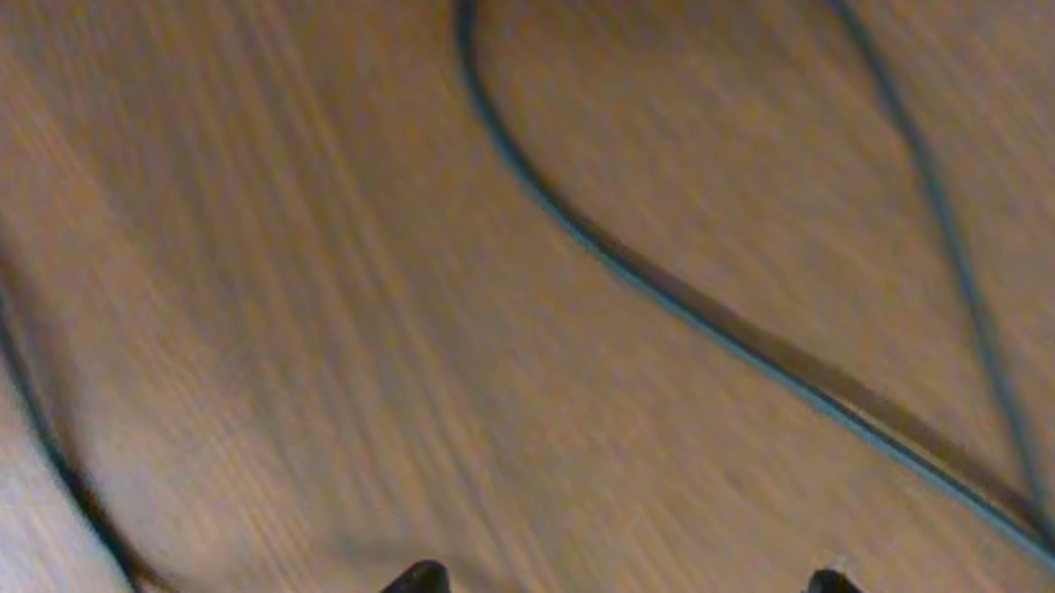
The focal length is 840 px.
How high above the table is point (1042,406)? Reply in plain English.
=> Its height is 0.0 centimeters.
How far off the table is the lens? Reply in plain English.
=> The camera is at 21.2 centimeters.
